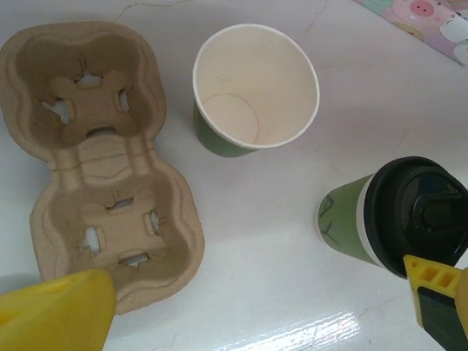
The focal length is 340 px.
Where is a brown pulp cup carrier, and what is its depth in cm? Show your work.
Position in the image: (96, 169)
Endpoints: (64, 23), (135, 309)
Span in pixels = √((135 − 64)² + (309 − 23)²) = 295 px
Physical span ≈ 21.3 cm
Distance = focal length × physical span / span in pixels = 340 × 21.3 / 295 = 24.5 cm
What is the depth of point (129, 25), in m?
0.314
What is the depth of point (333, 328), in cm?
33.1
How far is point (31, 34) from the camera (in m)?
0.240
